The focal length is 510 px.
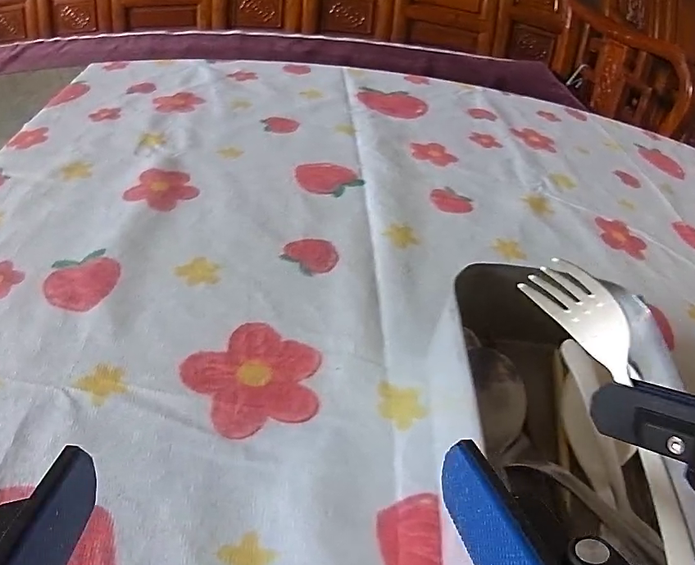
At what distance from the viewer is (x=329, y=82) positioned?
1.822 feet

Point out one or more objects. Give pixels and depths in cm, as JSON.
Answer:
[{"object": "strawberry tablecloth", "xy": [188, 248], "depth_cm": 30.7}]

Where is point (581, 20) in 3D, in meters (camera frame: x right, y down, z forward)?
(0.609, -0.656, 1.048)

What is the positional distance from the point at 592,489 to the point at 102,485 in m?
0.23

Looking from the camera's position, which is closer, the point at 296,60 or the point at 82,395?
the point at 82,395

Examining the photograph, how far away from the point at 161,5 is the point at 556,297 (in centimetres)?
121.6

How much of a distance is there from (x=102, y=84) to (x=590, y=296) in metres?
0.54

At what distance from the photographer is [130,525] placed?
0.18 meters

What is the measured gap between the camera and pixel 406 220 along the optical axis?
363 millimetres

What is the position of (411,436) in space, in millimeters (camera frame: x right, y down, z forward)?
(32, 72, 231)

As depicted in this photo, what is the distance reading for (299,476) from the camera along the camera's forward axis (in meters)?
0.21

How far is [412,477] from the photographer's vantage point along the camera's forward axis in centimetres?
21.5

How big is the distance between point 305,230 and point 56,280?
0.16 m

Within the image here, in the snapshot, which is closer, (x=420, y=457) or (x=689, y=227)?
(x=420, y=457)

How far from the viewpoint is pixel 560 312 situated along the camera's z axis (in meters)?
0.25

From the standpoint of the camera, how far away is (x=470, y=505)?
0.330 ft

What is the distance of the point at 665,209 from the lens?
46.9 centimetres

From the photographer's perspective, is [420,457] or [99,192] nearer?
[420,457]
